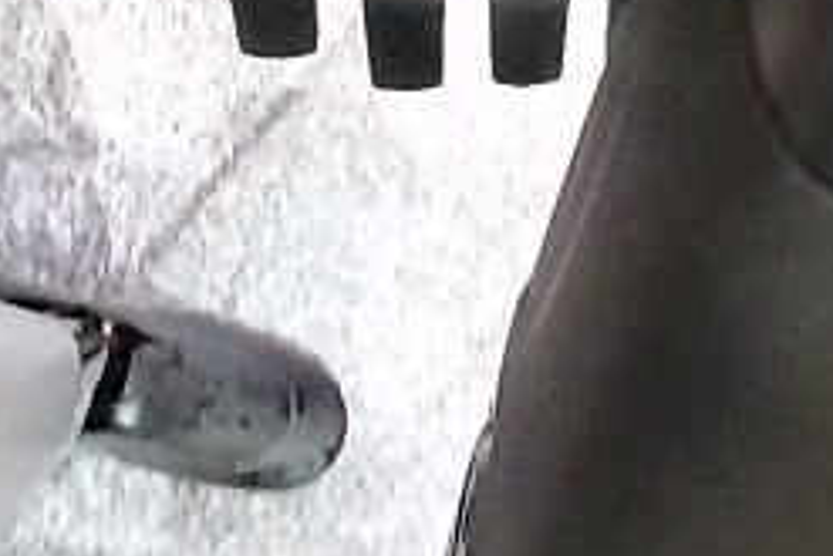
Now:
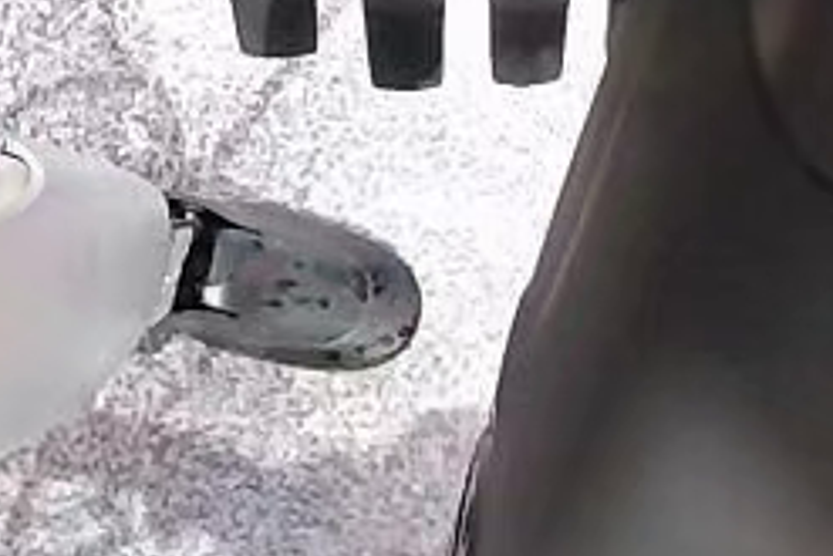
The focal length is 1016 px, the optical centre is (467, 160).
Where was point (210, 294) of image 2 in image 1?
[124, 413]
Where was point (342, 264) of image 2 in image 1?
[265, 381]
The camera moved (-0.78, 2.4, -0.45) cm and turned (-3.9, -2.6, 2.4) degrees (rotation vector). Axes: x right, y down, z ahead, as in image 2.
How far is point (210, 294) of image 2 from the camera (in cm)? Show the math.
Match in image 1: (124, 413)
Lens distortion: small
Without the rotation = (124, 413) rotated by (3.9, 2.6, -2.4) degrees = (188, 350)
Parallax in y = 350 - 294 = 56 px
Pixels from centre = 350 - 160 = 190 px
Depth = (focal length × move down - pixels from centre × move ahead) / parallax = (1016 × 2.4 - 190 × (-0.45)) / 56 = (2438.4 - (-85.5)) / 56 = 2523.9 / 56 = 45.1 cm
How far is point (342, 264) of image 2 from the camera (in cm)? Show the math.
Match in image 1: (265, 381)
Lens distortion: small
Without the rotation = (265, 381) rotated by (3.9, 2.6, -2.4) degrees = (323, 315)
Parallax in y = 315 - 264 = 51 px
Pixels from centre = 315 - 160 = 155 px
Depth = (focal length × move down - pixels from centre × move ahead) / parallax = (1016 × 2.4 - 155 × (-0.45)) / 51 = (2438.4 - (-69.75)) / 51 = 2508.15 / 51 = 49.2 cm
